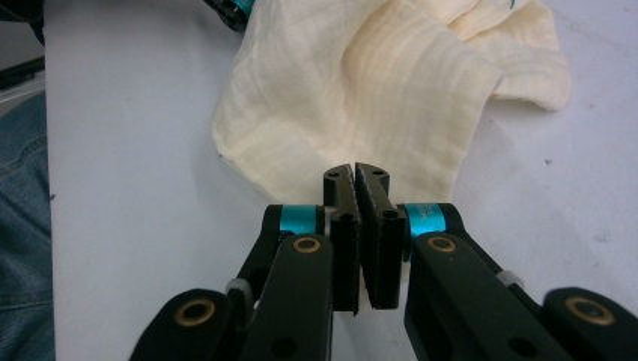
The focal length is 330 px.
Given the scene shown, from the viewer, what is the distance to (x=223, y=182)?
0.14 meters

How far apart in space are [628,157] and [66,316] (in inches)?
8.72

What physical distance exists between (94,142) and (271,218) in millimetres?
134

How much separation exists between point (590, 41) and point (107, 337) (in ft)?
0.79

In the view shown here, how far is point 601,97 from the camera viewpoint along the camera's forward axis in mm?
138

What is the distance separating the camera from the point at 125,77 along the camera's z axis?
183 mm

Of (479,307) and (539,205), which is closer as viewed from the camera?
(479,307)

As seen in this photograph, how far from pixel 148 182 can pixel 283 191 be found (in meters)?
0.07

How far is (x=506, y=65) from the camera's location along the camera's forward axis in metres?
0.14

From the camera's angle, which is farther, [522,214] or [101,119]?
[101,119]

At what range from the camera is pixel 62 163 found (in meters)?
0.16

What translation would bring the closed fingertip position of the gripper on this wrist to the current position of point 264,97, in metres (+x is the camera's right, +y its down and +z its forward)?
(-0.028, -0.036, 0.005)

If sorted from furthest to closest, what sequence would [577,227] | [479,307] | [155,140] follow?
[155,140] → [577,227] → [479,307]

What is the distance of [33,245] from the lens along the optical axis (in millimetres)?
246

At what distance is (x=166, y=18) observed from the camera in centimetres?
20.4

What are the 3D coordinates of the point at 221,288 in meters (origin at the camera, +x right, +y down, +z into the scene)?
(-0.036, 0.040, 0.120)

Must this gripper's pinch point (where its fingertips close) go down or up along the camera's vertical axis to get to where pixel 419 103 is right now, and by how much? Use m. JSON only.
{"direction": "up", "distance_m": 0.035}

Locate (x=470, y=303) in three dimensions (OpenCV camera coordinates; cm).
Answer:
(2.4, 2.0, 5.2)

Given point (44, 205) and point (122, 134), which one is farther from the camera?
point (44, 205)

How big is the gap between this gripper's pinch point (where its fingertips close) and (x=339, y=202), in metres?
0.03

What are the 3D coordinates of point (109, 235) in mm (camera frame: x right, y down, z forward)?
(-88, 23, 137)

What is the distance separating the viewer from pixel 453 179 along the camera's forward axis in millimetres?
109

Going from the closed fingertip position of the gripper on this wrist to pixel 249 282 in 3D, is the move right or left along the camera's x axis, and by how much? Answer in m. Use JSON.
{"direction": "left", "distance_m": 0.023}

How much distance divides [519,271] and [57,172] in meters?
0.20

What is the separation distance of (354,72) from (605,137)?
0.10 metres

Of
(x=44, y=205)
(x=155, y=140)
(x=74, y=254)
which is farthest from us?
(x=44, y=205)

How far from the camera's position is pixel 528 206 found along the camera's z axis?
0.12m
